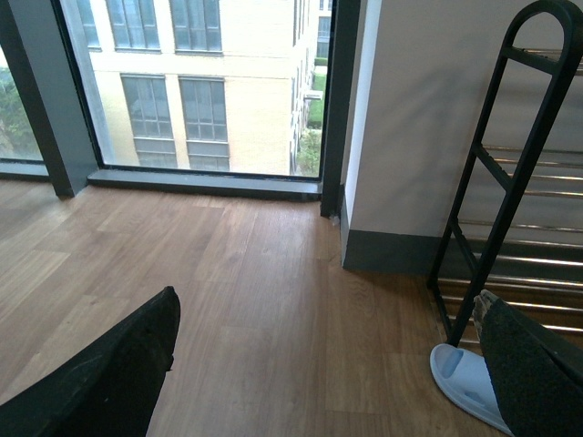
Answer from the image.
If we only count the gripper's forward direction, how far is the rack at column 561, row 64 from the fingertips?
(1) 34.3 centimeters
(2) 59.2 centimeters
(1)
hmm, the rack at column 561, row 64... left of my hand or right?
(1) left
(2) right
(2)
